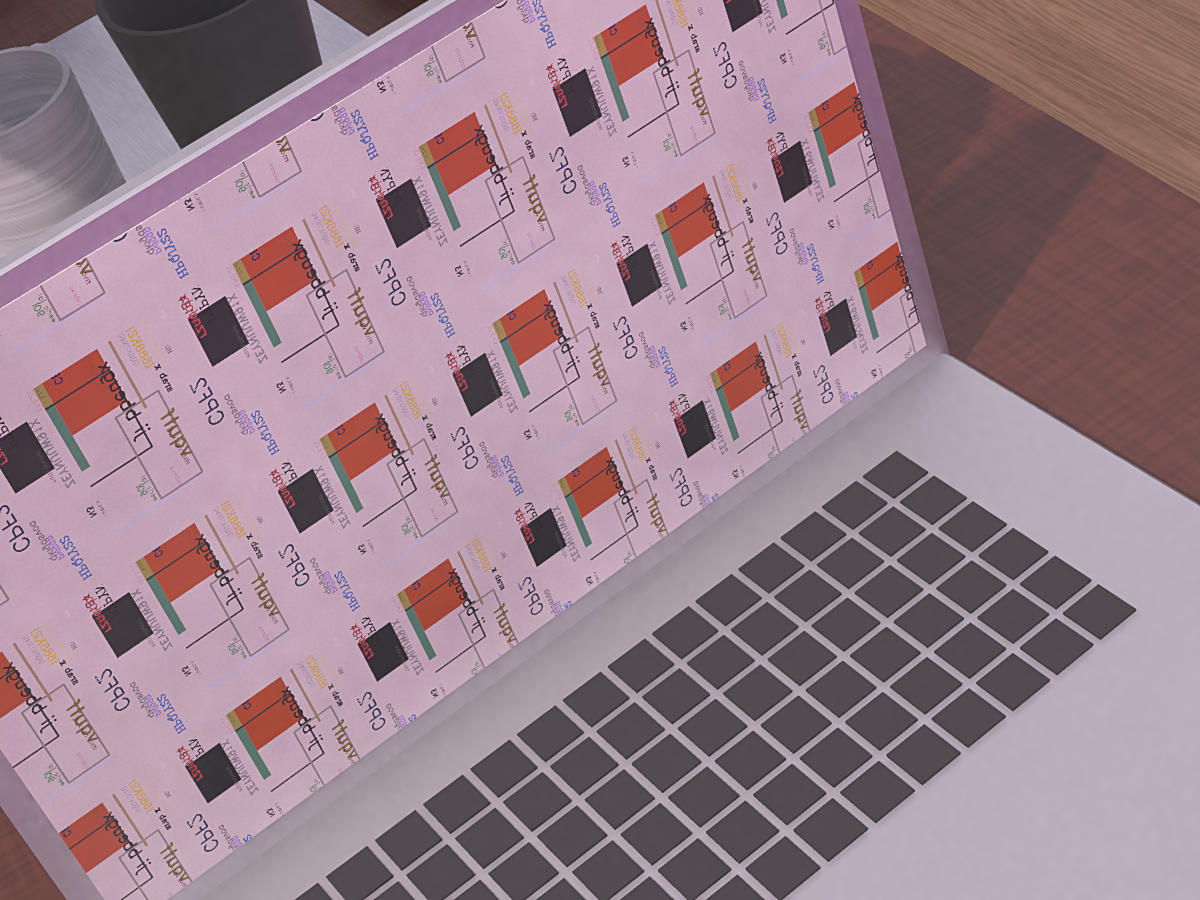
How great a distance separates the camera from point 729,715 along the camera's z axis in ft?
2.222

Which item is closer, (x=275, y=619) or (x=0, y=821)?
(x=275, y=619)

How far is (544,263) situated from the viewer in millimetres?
659

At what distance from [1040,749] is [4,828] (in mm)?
353

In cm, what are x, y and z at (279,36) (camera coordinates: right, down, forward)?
(-13.3, -17.1, 88.2)

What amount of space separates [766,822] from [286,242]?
8.83 inches

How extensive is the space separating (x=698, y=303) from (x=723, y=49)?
8.4 centimetres

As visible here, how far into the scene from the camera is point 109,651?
0.623 m

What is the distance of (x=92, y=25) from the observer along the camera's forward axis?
112.0 centimetres

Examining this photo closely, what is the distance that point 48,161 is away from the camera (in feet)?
2.964

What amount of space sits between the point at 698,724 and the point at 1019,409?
0.168 metres

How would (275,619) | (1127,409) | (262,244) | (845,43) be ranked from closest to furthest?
(262,244), (275,619), (845,43), (1127,409)

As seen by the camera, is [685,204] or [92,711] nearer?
[92,711]

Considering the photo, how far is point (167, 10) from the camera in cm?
93.2

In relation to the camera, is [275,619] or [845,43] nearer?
[275,619]

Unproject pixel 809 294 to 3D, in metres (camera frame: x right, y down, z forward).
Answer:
(0.071, -0.053, 0.727)

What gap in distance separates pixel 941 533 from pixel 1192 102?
4.306ft

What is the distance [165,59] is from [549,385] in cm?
28.8

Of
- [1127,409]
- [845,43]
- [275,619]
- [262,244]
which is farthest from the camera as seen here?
[1127,409]

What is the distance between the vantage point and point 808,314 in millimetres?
730

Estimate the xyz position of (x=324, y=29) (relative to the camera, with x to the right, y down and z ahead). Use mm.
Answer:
(-137, -209, 1060)

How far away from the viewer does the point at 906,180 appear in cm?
87.3

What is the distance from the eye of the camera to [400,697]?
27.21 inches
